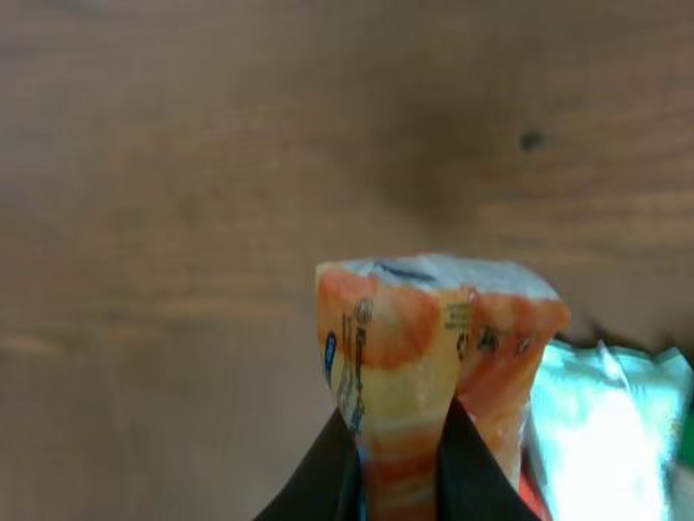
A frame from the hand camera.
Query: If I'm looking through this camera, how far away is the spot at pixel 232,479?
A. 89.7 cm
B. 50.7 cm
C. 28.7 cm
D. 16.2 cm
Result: C.
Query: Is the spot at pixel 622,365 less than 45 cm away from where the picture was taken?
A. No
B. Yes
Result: B.
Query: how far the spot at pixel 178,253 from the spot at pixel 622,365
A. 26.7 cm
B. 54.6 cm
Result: A.
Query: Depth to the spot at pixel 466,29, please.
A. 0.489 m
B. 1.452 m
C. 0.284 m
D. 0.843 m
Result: C.
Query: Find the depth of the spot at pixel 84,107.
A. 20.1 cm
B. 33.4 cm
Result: B.
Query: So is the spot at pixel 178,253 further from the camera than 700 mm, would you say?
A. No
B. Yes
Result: A.
